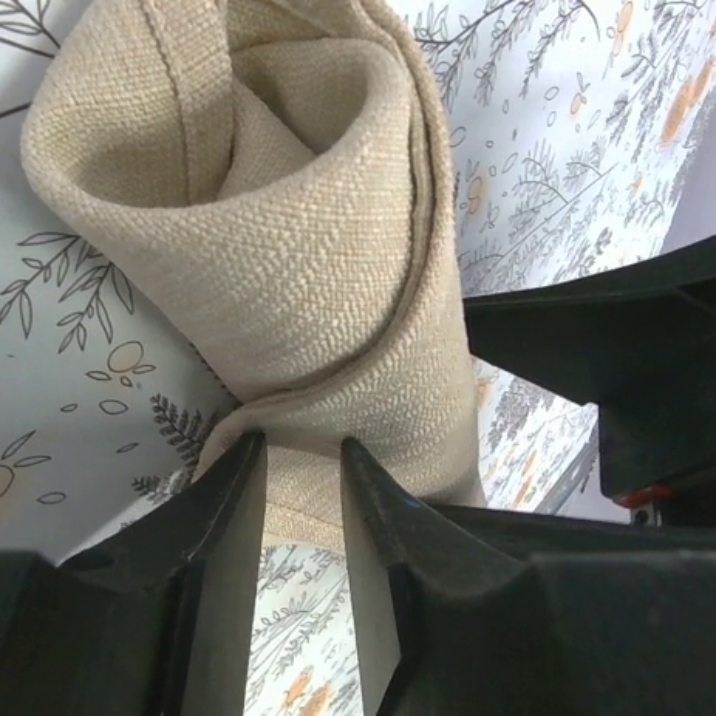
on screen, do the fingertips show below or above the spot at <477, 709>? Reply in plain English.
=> The fingertips appear above the spot at <477, 709> in the picture.
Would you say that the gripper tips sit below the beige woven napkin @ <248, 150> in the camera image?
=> Yes.
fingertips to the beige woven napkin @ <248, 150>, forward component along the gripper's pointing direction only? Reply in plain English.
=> Counting only the direction the gripper points, the beige woven napkin @ <248, 150> is ahead of the jaw tips by 0.024 m.
